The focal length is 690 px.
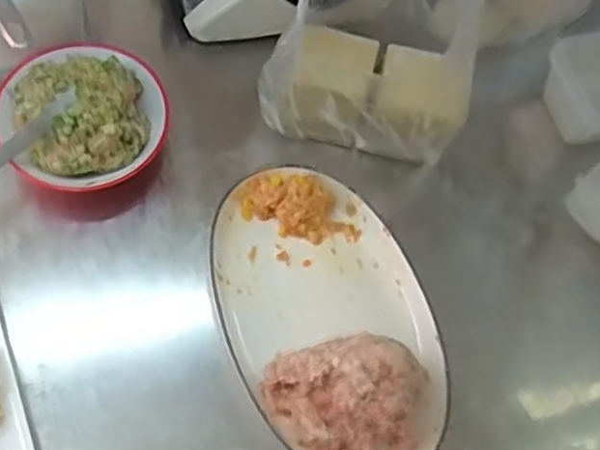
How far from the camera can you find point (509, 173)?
2.672 ft

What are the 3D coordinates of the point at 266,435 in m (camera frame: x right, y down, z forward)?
(-0.032, 0.192, 0.624)

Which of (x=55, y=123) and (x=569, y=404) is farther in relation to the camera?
(x=569, y=404)

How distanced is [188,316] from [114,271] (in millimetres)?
89

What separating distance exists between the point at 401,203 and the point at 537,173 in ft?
0.551

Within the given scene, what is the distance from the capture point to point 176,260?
683 millimetres

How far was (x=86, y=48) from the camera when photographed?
0.691 m

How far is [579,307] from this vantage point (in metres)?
0.770

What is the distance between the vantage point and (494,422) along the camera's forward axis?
70.9 centimetres

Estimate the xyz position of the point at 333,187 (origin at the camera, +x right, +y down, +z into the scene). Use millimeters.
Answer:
(34, -38, 721)

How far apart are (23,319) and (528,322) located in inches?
20.19

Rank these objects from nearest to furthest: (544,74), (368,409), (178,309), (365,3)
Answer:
(368,409), (178,309), (365,3), (544,74)

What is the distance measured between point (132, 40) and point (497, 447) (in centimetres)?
89.1

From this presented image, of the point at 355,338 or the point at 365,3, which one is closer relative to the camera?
the point at 355,338

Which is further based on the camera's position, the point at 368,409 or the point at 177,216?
the point at 177,216

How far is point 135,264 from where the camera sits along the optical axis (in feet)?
2.222

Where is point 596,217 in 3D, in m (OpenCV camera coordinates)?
(0.302, -0.007, 0.752)

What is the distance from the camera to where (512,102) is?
34.13 inches

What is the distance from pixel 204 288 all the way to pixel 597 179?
1.385 ft

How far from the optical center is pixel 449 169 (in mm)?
771

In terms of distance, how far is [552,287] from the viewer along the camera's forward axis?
771 millimetres

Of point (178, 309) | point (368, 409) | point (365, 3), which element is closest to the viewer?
point (368, 409)

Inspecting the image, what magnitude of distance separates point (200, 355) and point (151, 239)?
13.0 centimetres
